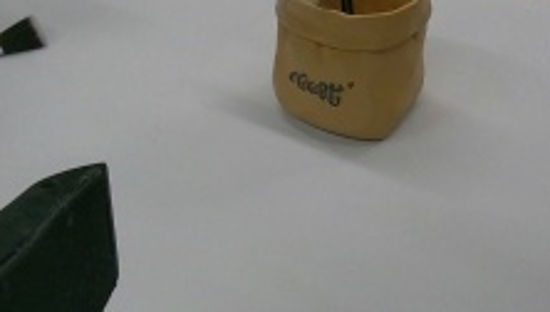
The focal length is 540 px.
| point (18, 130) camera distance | 13.1 inches |
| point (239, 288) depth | 9.1 inches |
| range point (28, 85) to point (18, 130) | 1.9 inches |
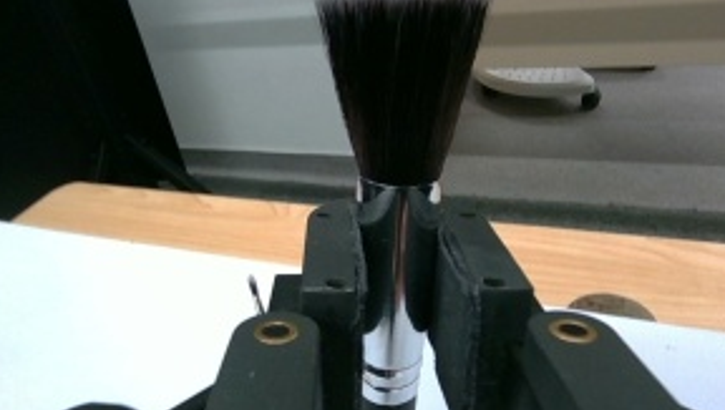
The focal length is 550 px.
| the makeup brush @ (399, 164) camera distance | 3.4 inches |
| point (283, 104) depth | 62.0 inches |
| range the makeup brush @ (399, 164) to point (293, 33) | 56.6 inches |
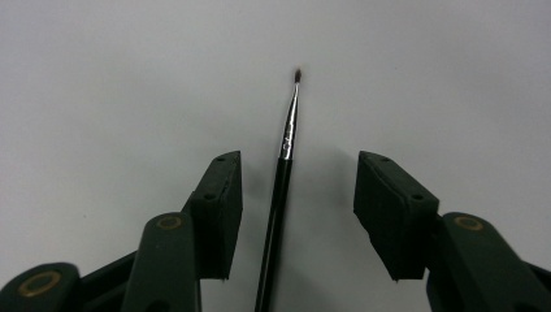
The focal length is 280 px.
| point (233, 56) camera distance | 4.5 inches |
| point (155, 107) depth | 4.5 inches |
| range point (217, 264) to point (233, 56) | 3.2 inches |
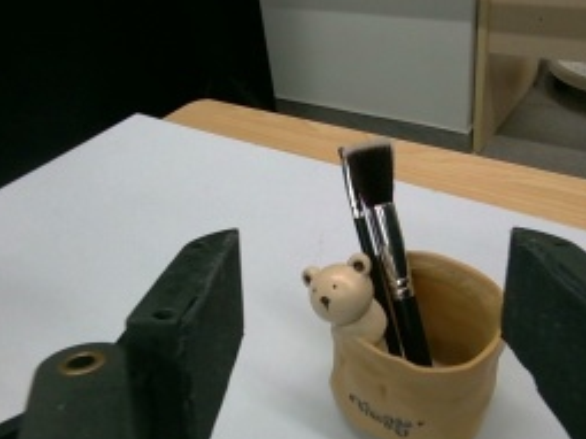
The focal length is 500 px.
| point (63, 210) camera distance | 19.1 inches |
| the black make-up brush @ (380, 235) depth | 9.4 inches |
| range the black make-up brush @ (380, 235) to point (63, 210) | 14.1 inches |
